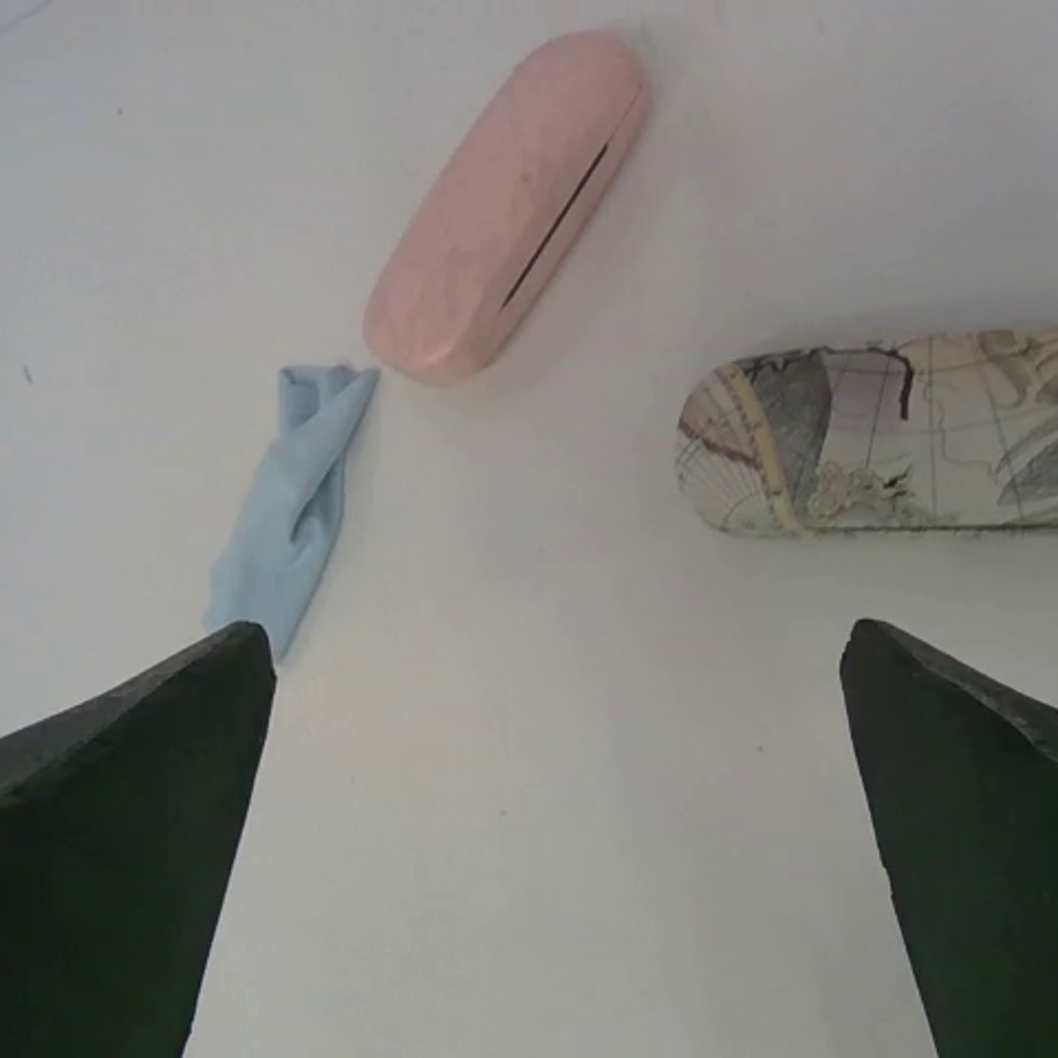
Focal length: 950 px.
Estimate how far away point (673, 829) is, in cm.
31.1
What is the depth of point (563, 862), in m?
0.323
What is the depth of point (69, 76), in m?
0.564
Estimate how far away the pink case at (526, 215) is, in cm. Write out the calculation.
True span ≈ 6.0 cm
Endpoints: (449, 164), (571, 246)
Apparent span = √((571 - 449)² + (246 - 164)²) = 147 px
Distance = focal length · true span / apparent span = 950 · 6.0 / 147 = 38.8 cm
